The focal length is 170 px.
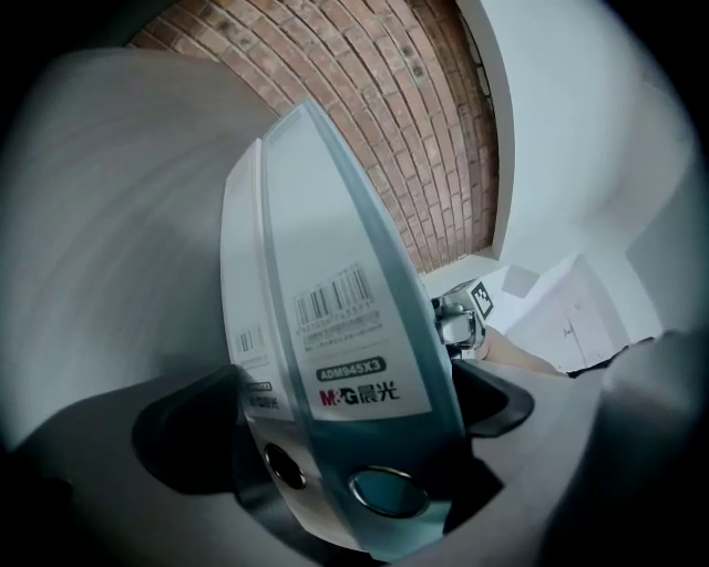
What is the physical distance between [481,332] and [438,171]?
64.1 cm

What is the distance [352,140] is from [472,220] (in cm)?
74.4

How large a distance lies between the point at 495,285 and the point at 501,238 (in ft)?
1.41

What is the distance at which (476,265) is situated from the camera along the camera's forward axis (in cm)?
94.1

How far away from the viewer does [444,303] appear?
27.2 centimetres

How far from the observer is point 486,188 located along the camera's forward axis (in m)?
0.60

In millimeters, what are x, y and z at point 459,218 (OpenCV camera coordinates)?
(573, -343, 747)

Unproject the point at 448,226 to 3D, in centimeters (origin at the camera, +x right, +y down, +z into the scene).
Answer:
(52.3, -30.6, 78.2)

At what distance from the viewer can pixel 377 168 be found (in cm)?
53.1

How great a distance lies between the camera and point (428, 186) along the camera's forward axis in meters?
0.60

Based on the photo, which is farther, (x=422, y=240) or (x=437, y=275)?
(x=437, y=275)

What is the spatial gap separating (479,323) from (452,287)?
0.90 metres

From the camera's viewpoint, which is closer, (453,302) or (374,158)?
(453,302)

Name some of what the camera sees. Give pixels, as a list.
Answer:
- white barcode label (356,331)
- pale binder (246,310)

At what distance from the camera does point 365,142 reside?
0.45 m

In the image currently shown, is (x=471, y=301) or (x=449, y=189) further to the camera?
(x=449, y=189)

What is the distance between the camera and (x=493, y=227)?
805 mm

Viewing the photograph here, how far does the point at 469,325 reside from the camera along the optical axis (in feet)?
0.70
